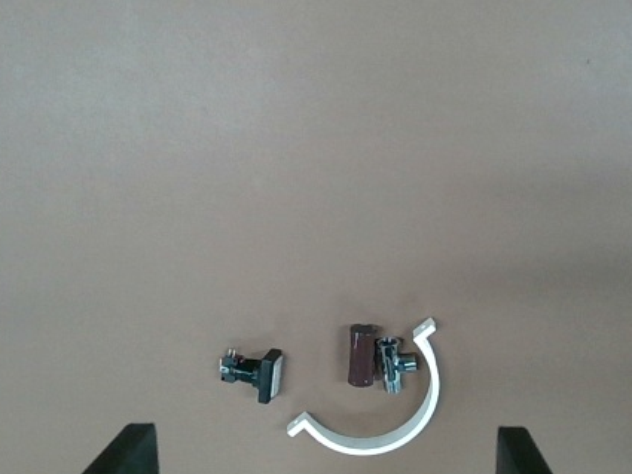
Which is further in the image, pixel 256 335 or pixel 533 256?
pixel 256 335

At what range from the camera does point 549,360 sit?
61.1 centimetres

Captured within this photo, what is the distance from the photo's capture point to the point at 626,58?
0.546 meters

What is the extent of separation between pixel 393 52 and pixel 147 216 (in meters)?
0.300

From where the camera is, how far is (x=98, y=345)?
2.110ft

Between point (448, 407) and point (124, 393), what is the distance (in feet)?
1.178

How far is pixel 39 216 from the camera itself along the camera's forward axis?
2.032 ft

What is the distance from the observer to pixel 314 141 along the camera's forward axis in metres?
0.584

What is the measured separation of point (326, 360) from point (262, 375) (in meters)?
0.071

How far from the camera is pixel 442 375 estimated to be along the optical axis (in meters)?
0.622

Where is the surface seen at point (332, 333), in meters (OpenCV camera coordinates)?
(0.019, 0.104, 0.622)

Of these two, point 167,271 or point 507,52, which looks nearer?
point 507,52

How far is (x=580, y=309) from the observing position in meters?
0.598

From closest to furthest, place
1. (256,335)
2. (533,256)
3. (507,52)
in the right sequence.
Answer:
(507,52), (533,256), (256,335)

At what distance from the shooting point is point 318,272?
0.610 m

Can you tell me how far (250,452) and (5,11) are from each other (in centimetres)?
52.0

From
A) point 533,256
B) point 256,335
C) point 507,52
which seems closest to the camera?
point 507,52

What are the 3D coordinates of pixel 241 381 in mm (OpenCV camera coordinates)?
(-80, 158, 639)

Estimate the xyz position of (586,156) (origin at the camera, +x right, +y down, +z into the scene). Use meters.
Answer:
(0.276, -0.082, 0.567)

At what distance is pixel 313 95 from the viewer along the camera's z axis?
0.575 meters

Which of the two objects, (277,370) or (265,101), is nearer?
(265,101)

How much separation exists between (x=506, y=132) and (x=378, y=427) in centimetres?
34.8

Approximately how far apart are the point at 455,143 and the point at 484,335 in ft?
0.683
